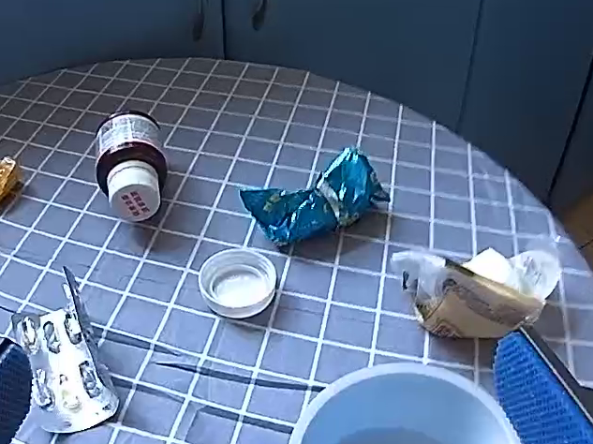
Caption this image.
Wrappers and a bottle on a checked tablecloth
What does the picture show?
A round table with a grey checked cloth holds a dark bottle lying on its side, a white lid, crumpled wrappers, a blister pack and part of a pale bowl-like container, with blue cabinets behind.
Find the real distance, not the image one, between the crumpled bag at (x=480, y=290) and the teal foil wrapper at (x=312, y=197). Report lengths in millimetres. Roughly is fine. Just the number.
112
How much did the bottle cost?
The photo can't tell us what the bottle cost.
